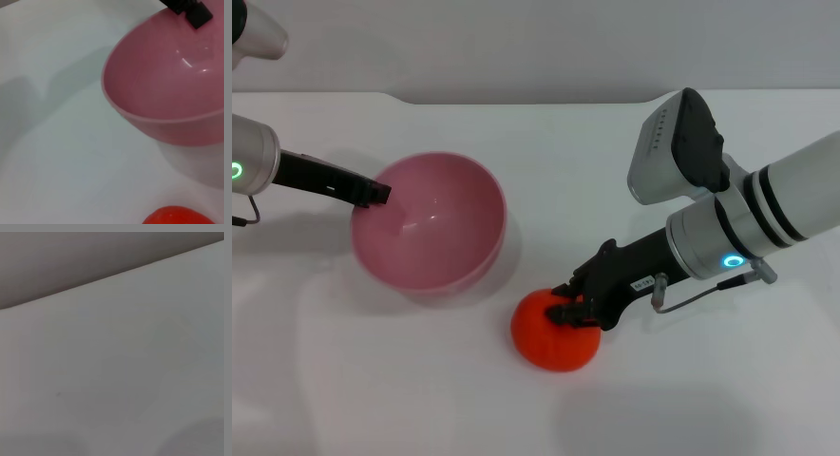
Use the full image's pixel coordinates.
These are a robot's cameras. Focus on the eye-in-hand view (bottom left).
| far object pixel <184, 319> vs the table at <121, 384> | Pixel <184, 319> |
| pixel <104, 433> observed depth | 28.6 cm |
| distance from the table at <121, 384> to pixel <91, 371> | 2.4 cm |
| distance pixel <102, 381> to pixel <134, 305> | 8.2 cm |
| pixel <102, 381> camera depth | 31.0 cm |
